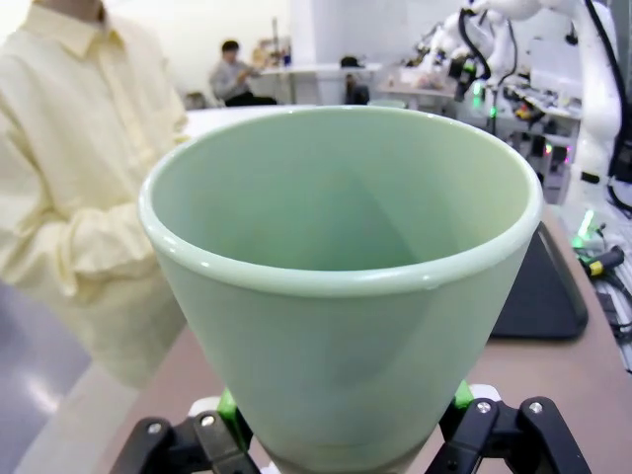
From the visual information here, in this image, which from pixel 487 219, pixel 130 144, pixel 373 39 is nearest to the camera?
pixel 487 219

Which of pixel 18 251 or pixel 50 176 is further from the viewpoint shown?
pixel 50 176

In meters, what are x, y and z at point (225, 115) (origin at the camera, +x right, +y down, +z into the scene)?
(-0.420, -0.595, 1.569)

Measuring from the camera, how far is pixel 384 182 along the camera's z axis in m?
0.123

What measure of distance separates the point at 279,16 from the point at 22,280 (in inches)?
153.02

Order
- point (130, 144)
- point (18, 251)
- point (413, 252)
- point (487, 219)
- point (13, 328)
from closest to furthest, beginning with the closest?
1. point (487, 219)
2. point (413, 252)
3. point (18, 251)
4. point (130, 144)
5. point (13, 328)

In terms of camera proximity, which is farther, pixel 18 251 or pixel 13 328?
pixel 13 328

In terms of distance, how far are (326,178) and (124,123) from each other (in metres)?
0.516

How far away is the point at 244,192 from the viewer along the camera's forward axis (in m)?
0.114

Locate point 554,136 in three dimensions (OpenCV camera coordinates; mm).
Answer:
(1706, -760, 2102)

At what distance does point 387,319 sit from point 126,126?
0.584 m

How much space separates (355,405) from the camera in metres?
0.071

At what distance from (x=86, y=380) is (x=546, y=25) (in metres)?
4.908

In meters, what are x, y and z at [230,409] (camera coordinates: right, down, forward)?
(-0.028, 0.054, 0.106)

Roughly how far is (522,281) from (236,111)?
58.43 inches

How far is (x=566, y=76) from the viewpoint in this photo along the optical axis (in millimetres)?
1681

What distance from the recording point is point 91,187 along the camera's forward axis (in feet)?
1.510

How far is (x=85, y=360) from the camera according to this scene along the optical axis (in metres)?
1.385

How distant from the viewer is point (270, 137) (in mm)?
112

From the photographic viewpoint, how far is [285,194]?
0.124 metres

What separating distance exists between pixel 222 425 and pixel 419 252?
8.9 cm

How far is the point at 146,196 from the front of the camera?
72 millimetres

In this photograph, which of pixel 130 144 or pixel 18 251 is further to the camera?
pixel 130 144
